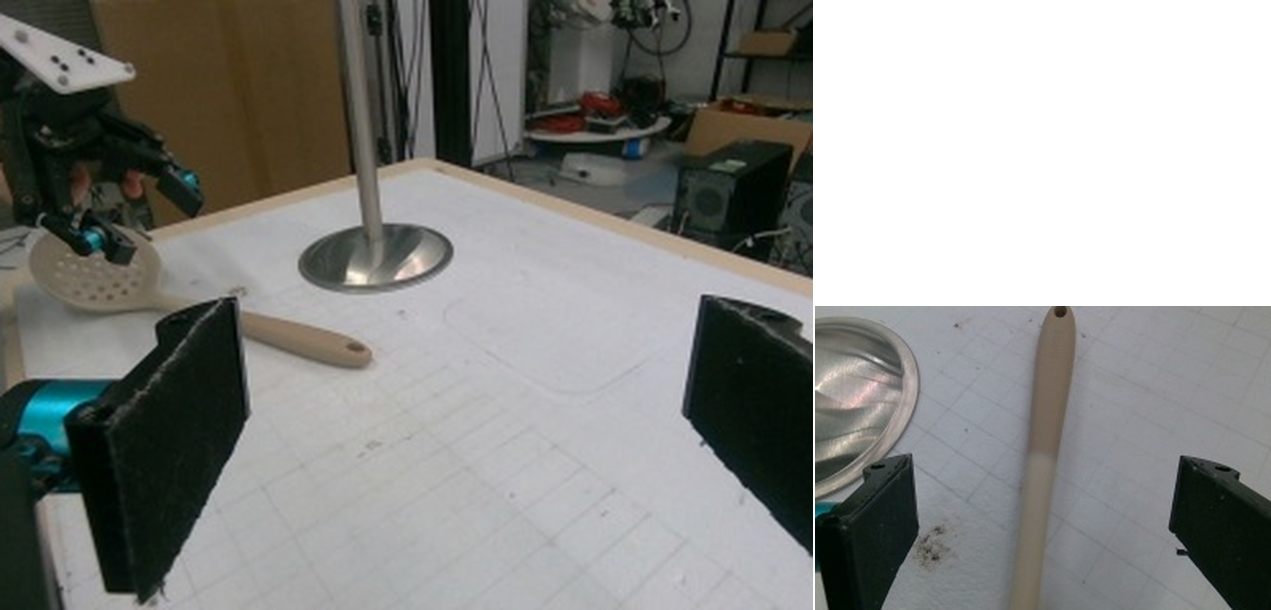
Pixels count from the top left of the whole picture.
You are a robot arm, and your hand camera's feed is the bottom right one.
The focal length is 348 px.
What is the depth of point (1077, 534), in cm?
17.4
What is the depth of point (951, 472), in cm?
19.4
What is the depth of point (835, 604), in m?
0.065
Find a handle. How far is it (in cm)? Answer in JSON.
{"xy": [1042, 451], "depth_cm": 19.4}
